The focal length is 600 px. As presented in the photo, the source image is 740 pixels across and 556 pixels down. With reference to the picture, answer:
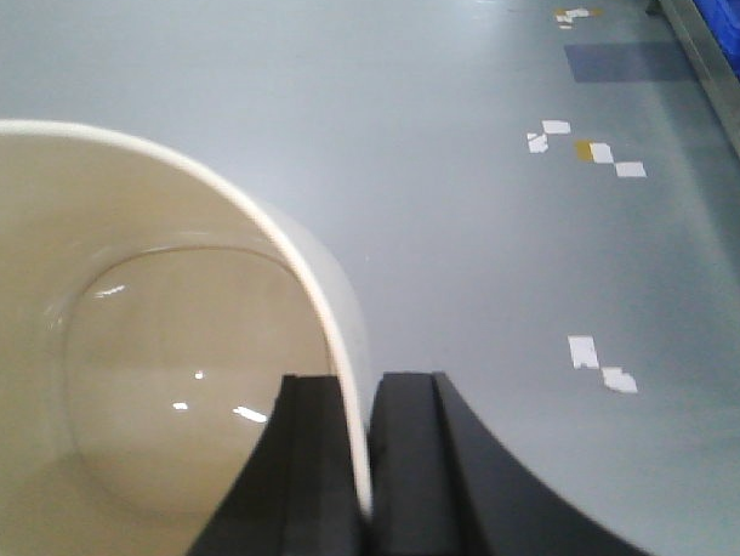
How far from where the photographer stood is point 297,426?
0.317 ft

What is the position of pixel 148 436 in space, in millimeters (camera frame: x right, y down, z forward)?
(-64, 46, 177)

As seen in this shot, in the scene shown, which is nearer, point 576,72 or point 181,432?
point 181,432

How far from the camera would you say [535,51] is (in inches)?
70.66

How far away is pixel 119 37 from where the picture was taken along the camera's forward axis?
2.021 m

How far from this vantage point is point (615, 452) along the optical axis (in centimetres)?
106.9

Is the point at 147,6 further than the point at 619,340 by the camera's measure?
Yes

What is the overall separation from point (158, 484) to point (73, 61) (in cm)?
214.1

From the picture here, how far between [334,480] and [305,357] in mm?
91

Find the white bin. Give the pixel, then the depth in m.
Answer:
(134, 335), 0.179 m

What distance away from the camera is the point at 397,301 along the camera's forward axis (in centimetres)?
127.9

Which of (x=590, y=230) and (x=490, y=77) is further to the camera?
(x=490, y=77)

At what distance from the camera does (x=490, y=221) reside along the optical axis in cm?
140.1

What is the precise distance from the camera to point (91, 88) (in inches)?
72.26

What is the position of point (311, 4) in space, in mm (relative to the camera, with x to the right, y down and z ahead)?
(-200, -932, 2020)

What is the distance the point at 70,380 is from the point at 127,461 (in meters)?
0.029

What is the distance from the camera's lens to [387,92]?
5.645 ft

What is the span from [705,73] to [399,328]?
107.5 centimetres
